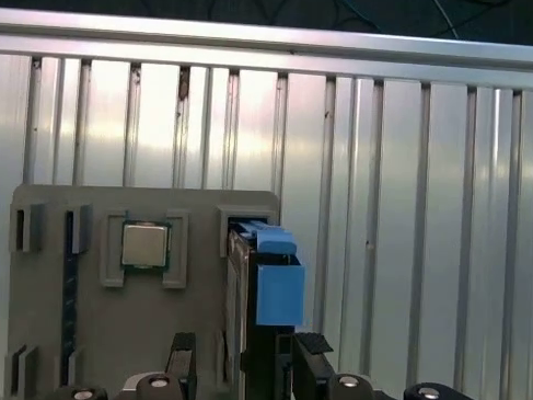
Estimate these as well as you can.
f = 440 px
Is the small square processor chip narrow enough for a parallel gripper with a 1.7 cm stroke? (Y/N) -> N
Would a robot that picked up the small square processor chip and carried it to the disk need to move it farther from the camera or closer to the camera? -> closer
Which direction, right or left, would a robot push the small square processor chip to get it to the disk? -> right
